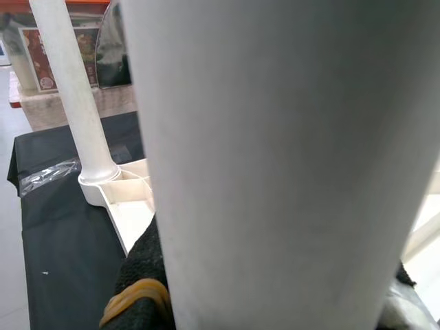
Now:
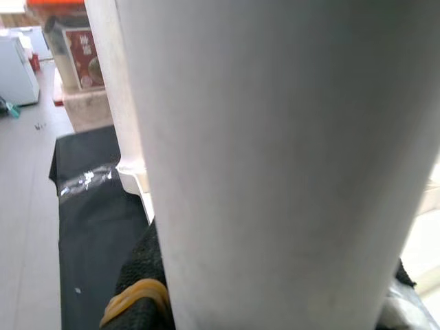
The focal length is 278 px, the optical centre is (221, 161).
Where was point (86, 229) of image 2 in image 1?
[51, 218]
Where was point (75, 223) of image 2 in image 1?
[39, 212]
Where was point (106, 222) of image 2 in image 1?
[72, 210]
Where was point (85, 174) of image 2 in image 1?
[49, 169]
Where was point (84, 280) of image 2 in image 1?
[51, 263]
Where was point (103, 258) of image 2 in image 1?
[70, 242]
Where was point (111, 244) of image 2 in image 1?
[78, 229]
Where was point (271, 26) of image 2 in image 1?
out of view
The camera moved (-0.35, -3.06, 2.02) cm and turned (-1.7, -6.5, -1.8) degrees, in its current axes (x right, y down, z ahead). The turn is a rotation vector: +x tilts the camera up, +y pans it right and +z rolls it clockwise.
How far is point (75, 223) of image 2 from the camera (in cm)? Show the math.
In image 1: (39, 212)
Lens distortion: small
Corrected for the turn = (39, 212) rotated by (1.7, 6.5, 1.8) degrees = (81, 196)
Disparity in y = 196 - 223 = -27 px
Pixels from centre = 196 - 161 = 35 px
Depth = (focal length * move down - pixels from centre * move ahead) / disparity = (278 * (-3.06) - 35 * 2.02) / (-27) = (-850.68 - 70.7) / (-27) = -921.38 / (-27) = 34.1 cm
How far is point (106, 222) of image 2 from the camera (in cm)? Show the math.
In image 1: (72, 210)
Lens distortion: small
Corrected for the turn = (72, 210) rotated by (1.7, 6.5, 1.8) degrees = (110, 195)
Disparity in y = 195 - 222 = -27 px
Pixels from centre = 195 - 161 = 34 px
Depth = (focal length * move down - pixels from centre * move ahead) / disparity = (278 * (-3.06) - 34 * 2.02) / (-27) = (-850.68 - 68.68) / (-27) = -919.36 / (-27) = 34.1 cm
